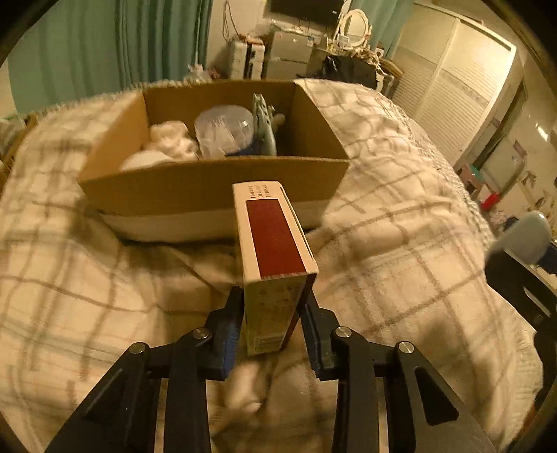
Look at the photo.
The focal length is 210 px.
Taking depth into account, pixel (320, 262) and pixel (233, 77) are 199cm apart.
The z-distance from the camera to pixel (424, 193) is 19cm.
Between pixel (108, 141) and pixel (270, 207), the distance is 18cm.
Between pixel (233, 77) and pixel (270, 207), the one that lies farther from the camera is pixel (233, 77).
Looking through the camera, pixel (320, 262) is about 17cm away.
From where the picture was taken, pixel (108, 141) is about 15cm away.
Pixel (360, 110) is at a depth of 32cm.
